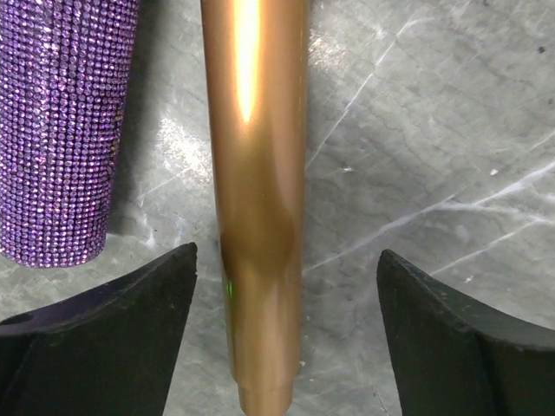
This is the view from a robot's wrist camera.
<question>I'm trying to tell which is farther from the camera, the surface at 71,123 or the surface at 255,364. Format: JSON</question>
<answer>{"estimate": "surface at 255,364"}</answer>
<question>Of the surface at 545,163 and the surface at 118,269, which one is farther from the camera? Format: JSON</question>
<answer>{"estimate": "surface at 118,269"}</answer>
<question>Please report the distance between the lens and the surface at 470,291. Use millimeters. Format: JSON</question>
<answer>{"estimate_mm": 168}</answer>
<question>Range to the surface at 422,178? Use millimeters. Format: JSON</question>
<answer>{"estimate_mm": 155}</answer>
